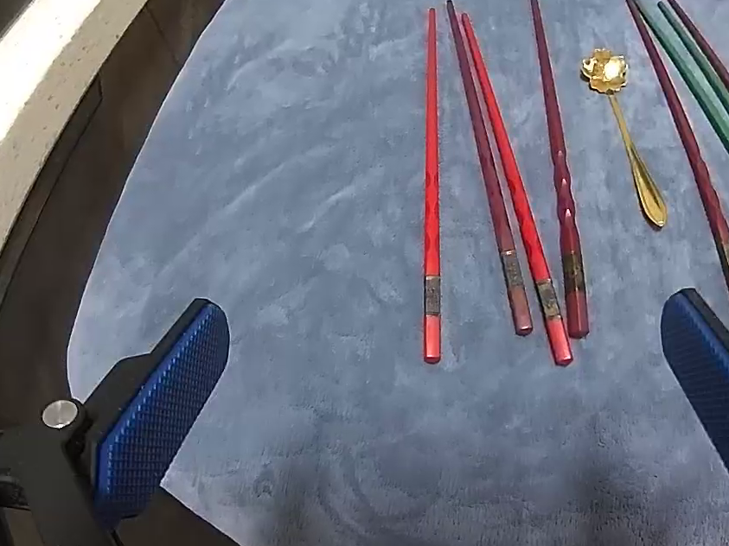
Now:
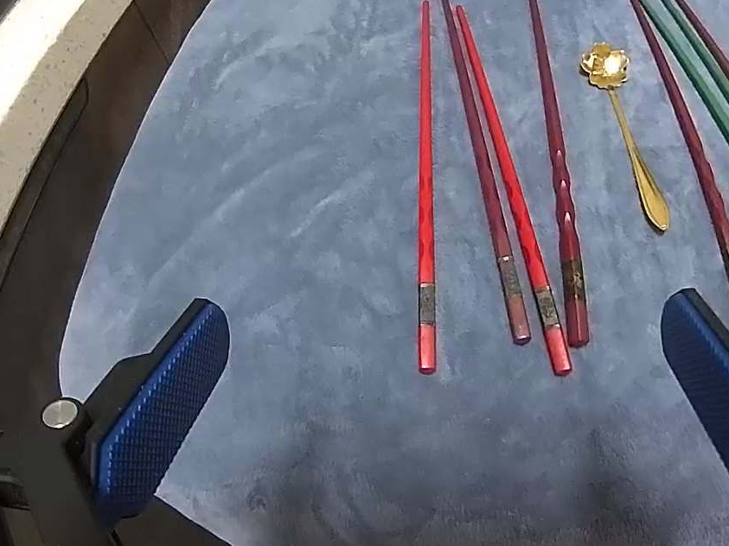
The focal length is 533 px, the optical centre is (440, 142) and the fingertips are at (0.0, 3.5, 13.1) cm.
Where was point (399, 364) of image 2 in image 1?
[406, 350]
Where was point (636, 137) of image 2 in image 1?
[634, 138]
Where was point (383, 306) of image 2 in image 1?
[391, 297]
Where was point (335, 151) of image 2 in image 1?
[345, 148]
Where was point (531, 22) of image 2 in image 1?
[533, 28]
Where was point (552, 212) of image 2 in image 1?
[553, 208]
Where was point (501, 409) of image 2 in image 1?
[504, 394]
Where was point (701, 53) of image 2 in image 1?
[698, 58]
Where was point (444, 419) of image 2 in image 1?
[449, 404]
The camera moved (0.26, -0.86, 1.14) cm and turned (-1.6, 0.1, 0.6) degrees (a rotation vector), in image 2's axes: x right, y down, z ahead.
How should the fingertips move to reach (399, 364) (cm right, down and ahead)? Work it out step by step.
In image 1: (406, 350)
Lens distortion: small
Corrected for the turn = (406, 350) rotated by (1.6, -0.1, -0.6) degrees = (408, 333)
Shift in y = 333 - 364 = -31 px
Pixels from centre = 333 - 142 = 191 px
Depth = (focal length * move down - pixels from centre * move ahead) / shift = (533 * (-0.86) - 191 * 1.14) / (-31) = (-458.38 - 217.74) / (-31) = -676.12 / (-31) = 21.8 cm
Right of the camera ≈ -1.8 cm
Down from the camera ≈ 9.7 cm
Offset = (right, down, depth) - fingertips = (-1.8, 9.7, 21.8) - (0.0, 3.5, 13.1) = (-1.8, 6.2, 8.7) cm
Between the fingers? no
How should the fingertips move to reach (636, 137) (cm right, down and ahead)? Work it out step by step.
In image 1: (634, 138)
Lens distortion: small
Corrected for the turn = (634, 138) rotated by (1.6, -0.1, -0.6) degrees = (633, 121)
Shift in y = 121 - 137 = -16 px
Pixels from centre = 121 - 142 = -21 px
Depth = (focal length * move down - pixels from centre * move ahead) / shift = (533 * (-0.86) - (-21) * 1.14) / (-16) = (-458.38 - (-23.94)) / (-16) = -434.44 / (-16) = 27.2 cm
Right of the camera ≈ 10.4 cm
Down from the camera ≈ -0.2 cm
Offset = (right, down, depth) - fingertips = (10.4, -0.2, 27.2) - (0.0, 3.5, 13.1) = (10.4, -3.7, 14.1) cm
Between the fingers? no
